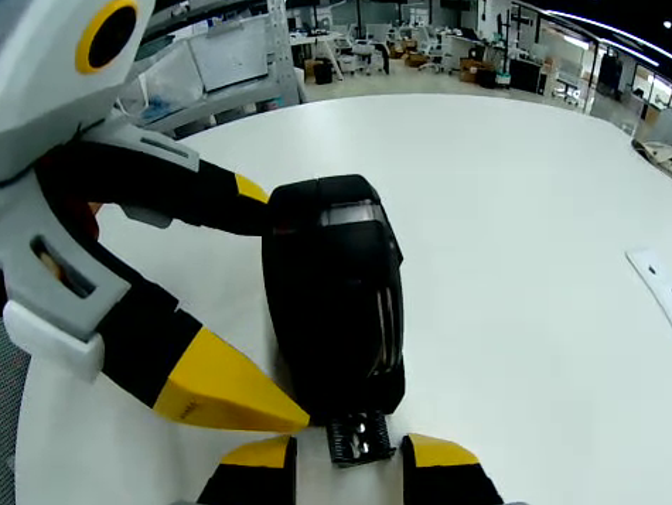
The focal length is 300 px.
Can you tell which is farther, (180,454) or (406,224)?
(406,224)

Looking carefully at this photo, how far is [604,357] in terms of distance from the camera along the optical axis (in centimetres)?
12.1

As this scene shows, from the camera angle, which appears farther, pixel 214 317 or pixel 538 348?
pixel 214 317

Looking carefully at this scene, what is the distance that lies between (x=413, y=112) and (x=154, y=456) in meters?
0.486

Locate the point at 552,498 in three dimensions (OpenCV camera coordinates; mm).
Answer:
(102, 111, 75)

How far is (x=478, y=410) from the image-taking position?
0.117 metres

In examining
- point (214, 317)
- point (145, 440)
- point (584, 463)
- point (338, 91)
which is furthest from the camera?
point (338, 91)

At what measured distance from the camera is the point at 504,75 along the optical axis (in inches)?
135.51

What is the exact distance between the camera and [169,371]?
0.062 m

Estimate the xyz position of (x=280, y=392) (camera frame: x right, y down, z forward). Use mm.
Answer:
(-17, 42, 84)

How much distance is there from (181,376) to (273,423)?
0.033 m

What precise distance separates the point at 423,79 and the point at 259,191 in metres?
4.411

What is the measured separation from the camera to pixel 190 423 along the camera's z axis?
7.2 centimetres

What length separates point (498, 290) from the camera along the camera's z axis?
0.548 ft

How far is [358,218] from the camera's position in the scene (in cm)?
9.3

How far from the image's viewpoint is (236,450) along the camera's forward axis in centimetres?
8.1

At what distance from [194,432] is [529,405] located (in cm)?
17.5

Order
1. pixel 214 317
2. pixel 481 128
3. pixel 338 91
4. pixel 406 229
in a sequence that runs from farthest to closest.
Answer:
pixel 338 91, pixel 481 128, pixel 406 229, pixel 214 317

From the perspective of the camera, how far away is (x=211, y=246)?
8.85 inches

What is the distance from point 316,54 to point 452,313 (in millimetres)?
4554

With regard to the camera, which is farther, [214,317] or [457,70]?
[457,70]

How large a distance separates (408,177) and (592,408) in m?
0.236

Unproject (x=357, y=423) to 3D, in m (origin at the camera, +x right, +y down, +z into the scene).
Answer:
(0.008, 0.069, 0.107)
